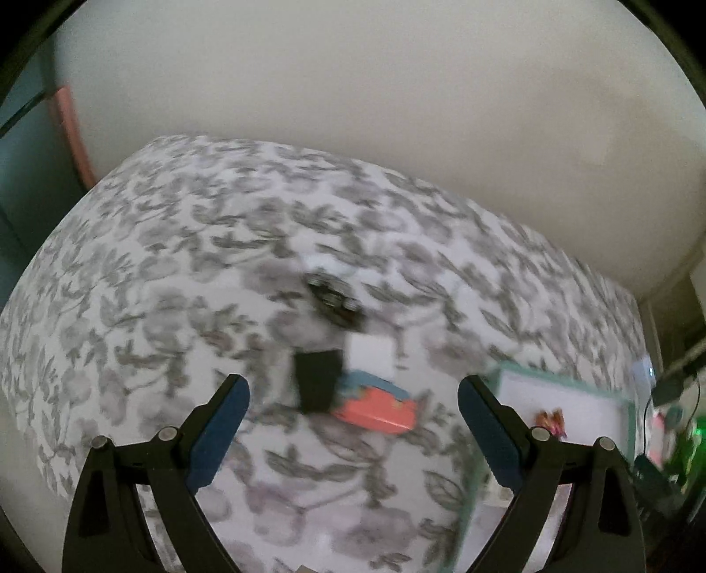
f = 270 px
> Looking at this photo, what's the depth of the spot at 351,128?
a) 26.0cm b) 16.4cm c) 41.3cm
c
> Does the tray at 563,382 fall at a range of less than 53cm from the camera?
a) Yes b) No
a
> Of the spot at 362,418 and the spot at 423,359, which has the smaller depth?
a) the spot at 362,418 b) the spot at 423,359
a
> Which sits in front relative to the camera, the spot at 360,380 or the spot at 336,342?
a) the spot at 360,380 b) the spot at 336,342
a
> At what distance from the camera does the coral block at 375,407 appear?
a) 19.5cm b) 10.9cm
a
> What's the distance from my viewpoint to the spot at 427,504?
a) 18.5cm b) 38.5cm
a
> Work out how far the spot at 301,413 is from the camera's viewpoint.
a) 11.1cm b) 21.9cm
b
